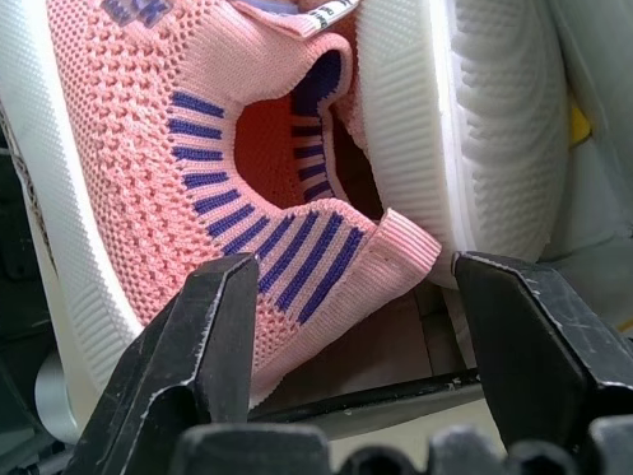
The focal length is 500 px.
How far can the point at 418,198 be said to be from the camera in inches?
3.96

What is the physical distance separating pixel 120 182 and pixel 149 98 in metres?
0.02

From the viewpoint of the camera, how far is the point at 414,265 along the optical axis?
3.91 inches

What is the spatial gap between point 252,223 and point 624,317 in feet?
0.26

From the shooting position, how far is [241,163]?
0.12 meters

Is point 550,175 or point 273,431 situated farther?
point 550,175

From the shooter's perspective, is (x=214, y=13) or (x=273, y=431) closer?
(x=273, y=431)

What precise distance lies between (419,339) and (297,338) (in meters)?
0.05

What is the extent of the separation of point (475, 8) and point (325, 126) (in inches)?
1.67

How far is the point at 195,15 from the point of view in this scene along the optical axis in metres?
0.11

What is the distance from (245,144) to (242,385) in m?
0.06

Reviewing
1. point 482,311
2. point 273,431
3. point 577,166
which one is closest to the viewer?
point 273,431

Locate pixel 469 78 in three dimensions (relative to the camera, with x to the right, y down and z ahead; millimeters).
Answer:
(31, -33, 103)

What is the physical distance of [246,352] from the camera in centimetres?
10.0

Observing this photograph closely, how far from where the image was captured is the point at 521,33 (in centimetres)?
11.7

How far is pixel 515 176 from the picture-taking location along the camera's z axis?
114mm

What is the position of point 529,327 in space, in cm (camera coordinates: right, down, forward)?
(3.1, 1.3, 7.4)

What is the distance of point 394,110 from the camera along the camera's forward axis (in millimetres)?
101

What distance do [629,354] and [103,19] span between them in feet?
0.40

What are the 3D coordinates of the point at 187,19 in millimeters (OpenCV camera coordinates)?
(-28, -47, 110)

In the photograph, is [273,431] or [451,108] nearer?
[273,431]

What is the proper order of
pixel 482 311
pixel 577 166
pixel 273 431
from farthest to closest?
pixel 577 166 → pixel 482 311 → pixel 273 431

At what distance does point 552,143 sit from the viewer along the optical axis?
0.13m
